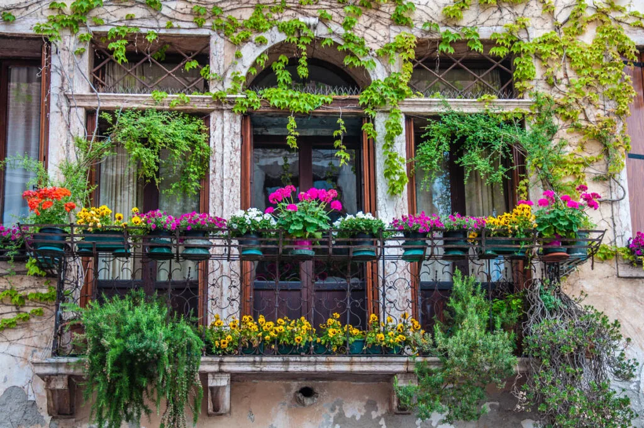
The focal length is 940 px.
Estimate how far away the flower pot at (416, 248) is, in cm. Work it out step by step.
Edges: (414, 232), (414, 261)
Actual size: about 26.8 cm
Size in the image = 261 - 232 = 29 px
Distance from the camera = focal length * actual size / size in the image = 940 * 26.8 / 29 = 868.7 cm
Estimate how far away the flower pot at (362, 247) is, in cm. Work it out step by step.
Edges: (363, 233), (363, 261)
Actual size: about 25.3 cm
Size in the image = 261 - 233 = 28 px
Distance from the camera = focal length * actual size / size in the image = 940 * 25.3 / 28 = 849.4 cm
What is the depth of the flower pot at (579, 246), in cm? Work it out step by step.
Edges: (579, 230), (579, 258)
Actual size: about 25.4 cm
Size in the image = 258 - 230 = 28 px
Distance from the camera = focal length * actual size / size in the image = 940 * 25.4 / 28 = 852.7 cm
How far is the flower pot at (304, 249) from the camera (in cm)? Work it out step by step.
Edges: (291, 252), (314, 252)
Actual size: about 20.4 cm
Size in the image = 314 - 291 = 23 px
Distance from the camera = focal length * actual size / size in the image = 940 * 20.4 / 23 = 833.7 cm
